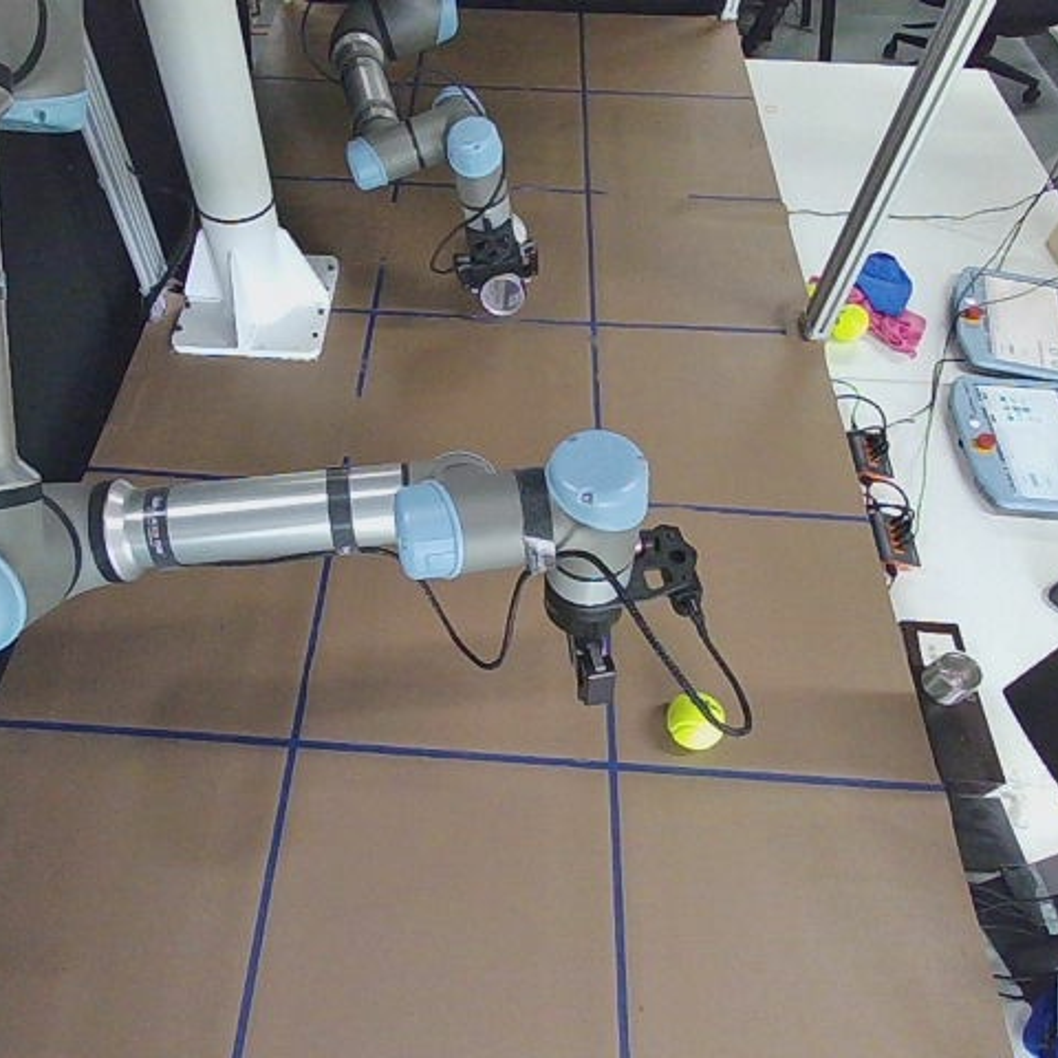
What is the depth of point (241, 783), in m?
0.99
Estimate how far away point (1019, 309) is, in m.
1.85
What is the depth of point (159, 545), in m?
0.73
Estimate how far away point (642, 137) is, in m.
1.81
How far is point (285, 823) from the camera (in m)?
0.97
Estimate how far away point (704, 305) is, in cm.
149.9
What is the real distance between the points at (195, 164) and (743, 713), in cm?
109.2
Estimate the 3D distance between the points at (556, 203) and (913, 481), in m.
0.86
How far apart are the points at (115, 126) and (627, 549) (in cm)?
105.3
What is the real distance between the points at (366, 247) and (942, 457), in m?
1.11
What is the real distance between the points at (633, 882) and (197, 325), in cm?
111.8
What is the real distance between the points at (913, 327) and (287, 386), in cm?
120.7
